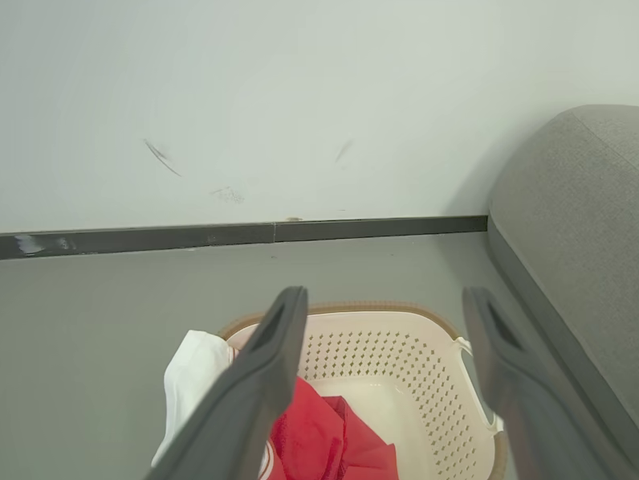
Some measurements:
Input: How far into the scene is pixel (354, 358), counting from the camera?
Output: Estimated at 508 millimeters.
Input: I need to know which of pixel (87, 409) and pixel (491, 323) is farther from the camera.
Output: I'd go with pixel (87, 409).
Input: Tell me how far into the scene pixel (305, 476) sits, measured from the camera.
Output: Somewhere near 405 millimeters.
